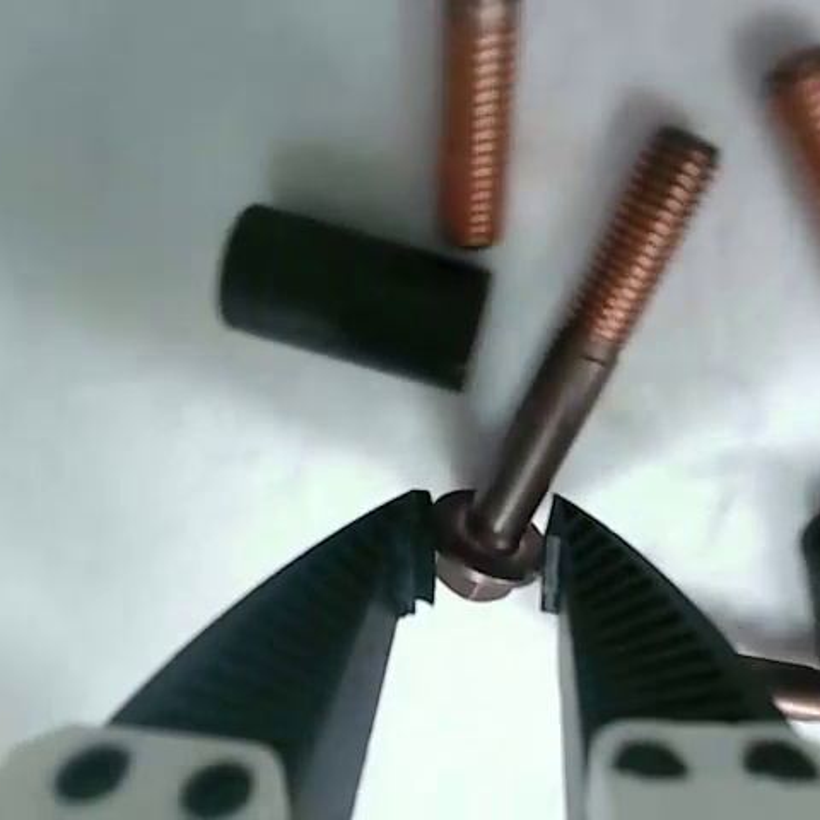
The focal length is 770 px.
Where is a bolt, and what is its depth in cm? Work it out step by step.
Pixel: (576, 366)
Edges: (464, 596), (672, 128)
Apparent size = √((672 - 464)² + (596 - 128)²) = 512 px
Real size ≈ 7.8 cm
Distance = focal length · real size / apparent size = 770 · 7.8 / 512 = 11.7 cm
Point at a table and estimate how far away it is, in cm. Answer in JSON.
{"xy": [74, 515], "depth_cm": 16.2}
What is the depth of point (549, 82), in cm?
10.4
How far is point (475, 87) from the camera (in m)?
0.10
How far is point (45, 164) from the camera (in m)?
0.12
